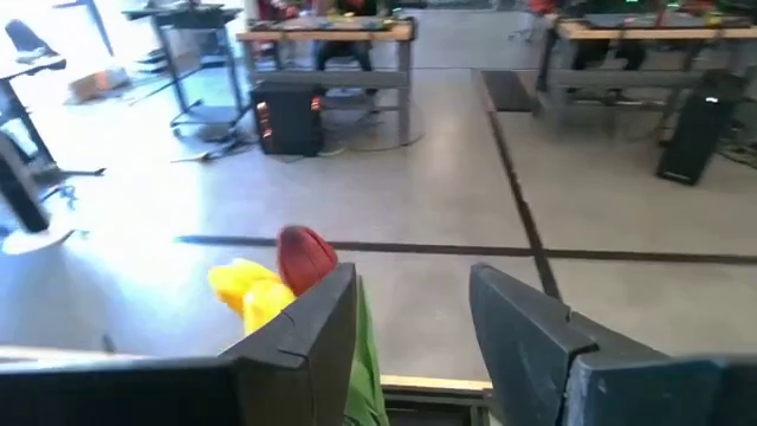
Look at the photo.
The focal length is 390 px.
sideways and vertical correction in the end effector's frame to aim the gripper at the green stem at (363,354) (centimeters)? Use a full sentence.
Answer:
It's 2.6 centimeters left and 11.7 centimeters down in the gripper's frame.
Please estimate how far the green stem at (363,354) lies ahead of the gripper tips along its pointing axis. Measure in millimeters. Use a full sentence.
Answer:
Projected onto the approach axis, the distance from the fingertips to the green stem at (363,354) comes to 104 millimeters.
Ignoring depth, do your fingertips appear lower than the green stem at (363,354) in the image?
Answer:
No.
